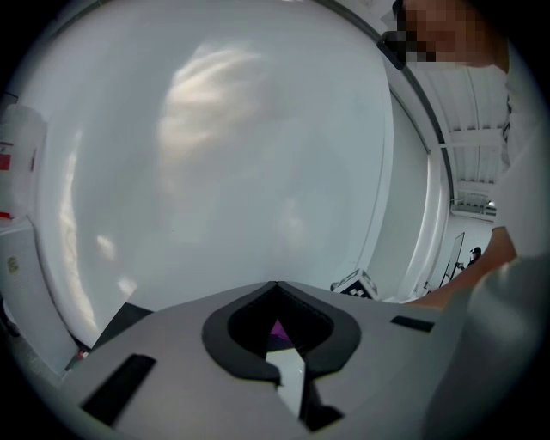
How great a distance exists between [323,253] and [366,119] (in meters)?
0.56

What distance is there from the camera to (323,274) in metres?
0.41

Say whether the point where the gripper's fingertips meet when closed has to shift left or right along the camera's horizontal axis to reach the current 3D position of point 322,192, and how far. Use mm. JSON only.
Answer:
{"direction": "right", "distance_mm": 128}

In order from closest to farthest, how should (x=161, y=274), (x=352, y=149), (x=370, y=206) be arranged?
(x=161, y=274) → (x=352, y=149) → (x=370, y=206)

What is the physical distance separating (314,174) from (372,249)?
44.8cm

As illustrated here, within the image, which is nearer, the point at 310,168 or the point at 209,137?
the point at 209,137

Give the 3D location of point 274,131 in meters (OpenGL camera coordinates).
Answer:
(-0.003, 0.224, -0.289)

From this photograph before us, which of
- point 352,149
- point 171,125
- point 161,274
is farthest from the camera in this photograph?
point 352,149

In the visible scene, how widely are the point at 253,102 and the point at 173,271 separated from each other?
18.51 inches

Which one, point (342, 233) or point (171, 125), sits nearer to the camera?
point (171, 125)

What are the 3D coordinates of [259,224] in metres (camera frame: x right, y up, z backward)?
(-0.038, -0.012, -0.314)

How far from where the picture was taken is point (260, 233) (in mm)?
317

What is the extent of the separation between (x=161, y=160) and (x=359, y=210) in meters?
0.60

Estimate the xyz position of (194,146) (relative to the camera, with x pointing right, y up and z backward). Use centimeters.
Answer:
(-18.0, 16.4, -23.9)

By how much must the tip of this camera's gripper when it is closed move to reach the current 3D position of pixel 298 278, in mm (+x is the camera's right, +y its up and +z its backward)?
(63, -126, -266)

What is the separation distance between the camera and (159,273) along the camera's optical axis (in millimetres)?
248

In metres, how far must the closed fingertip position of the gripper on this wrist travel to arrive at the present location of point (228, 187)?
0.24

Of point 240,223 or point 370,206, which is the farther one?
point 370,206

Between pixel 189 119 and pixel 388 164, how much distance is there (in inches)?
29.51

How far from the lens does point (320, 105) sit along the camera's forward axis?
315 mm

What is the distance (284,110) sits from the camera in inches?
11.30

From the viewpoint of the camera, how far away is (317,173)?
0.34m

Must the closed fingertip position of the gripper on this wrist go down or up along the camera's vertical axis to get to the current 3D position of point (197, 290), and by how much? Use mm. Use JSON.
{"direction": "down", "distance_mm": 133}

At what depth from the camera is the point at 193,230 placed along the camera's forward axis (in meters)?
0.27

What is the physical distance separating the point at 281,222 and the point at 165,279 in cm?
33.9

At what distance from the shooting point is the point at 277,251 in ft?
1.11

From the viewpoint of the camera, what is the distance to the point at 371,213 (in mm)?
452
